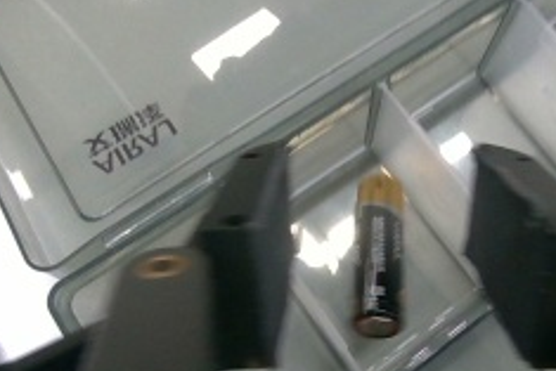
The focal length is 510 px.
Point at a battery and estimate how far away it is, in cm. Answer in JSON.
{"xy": [379, 261], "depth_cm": 14.7}
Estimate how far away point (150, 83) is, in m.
0.17
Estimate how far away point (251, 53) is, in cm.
17.9
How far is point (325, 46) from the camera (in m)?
0.18
